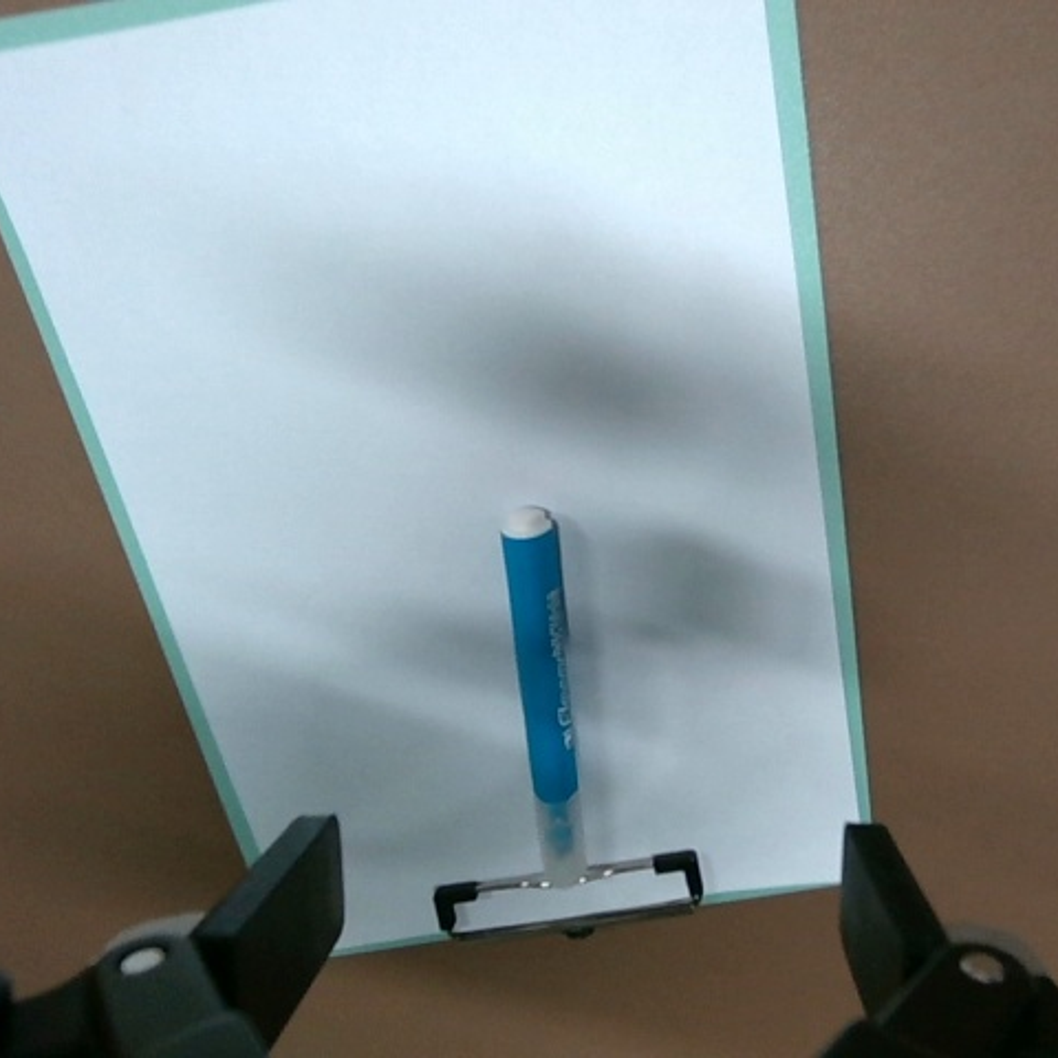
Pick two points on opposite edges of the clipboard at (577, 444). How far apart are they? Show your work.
Physical size ≈ 22.4 cm
Endpoints: (102, 490), (835, 420)
Apparent size = √((835 - 102)² + (490 - 420)²) = 736 px
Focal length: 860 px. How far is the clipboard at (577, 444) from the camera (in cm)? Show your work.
Distance from the camera = focal length · physical size / apparent size = 860 · 22.4 / 736 = 26.2 cm
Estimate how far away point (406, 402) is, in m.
0.251
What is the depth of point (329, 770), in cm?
29.2
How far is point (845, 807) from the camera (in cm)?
30.0
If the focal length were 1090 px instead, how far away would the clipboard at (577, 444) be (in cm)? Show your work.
Distance from the camera = focal length · physical size / apparent size = 1090 · 22.4 / 736 = 33.2 cm
